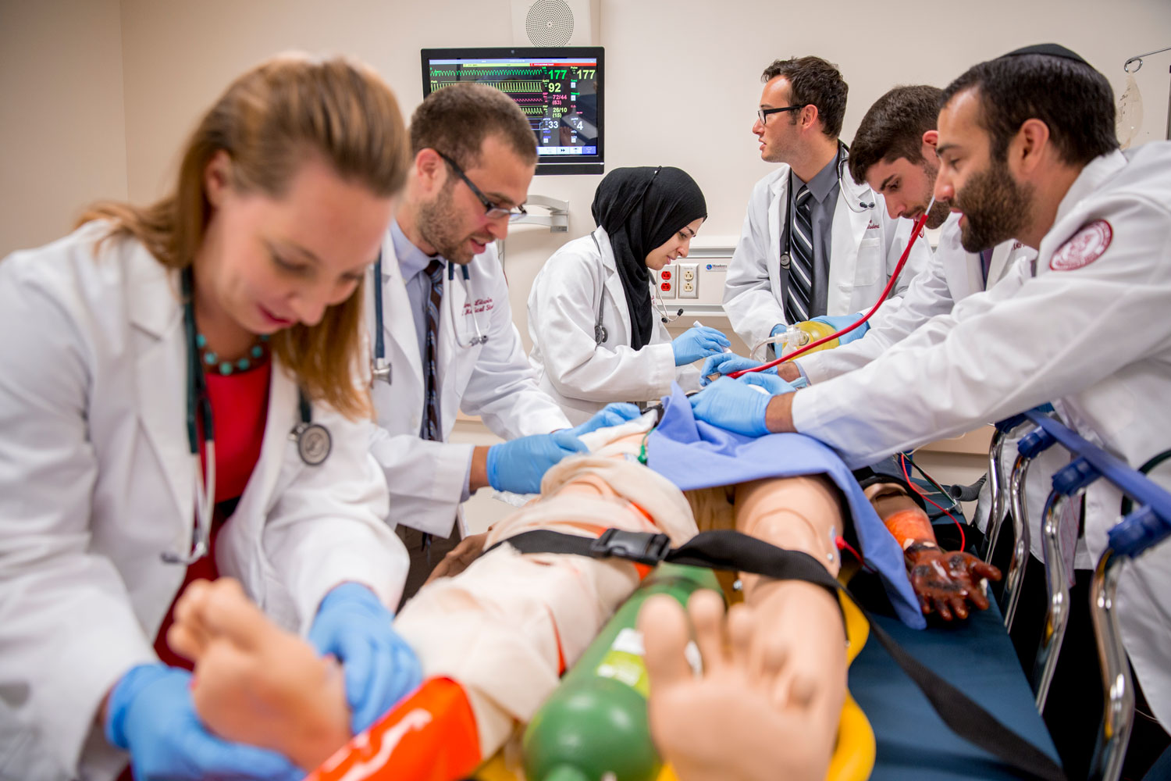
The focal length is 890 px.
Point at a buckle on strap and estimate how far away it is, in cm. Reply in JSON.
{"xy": [631, 546], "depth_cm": 100.8}
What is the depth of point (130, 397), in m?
0.93
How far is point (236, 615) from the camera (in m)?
0.70
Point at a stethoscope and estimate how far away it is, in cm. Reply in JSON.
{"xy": [201, 418], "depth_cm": 98.5}
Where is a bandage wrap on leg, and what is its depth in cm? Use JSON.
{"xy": [538, 593], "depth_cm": 93.7}
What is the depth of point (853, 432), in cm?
142.9
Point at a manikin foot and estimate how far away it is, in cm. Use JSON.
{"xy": [258, 675], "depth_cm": 69.7}
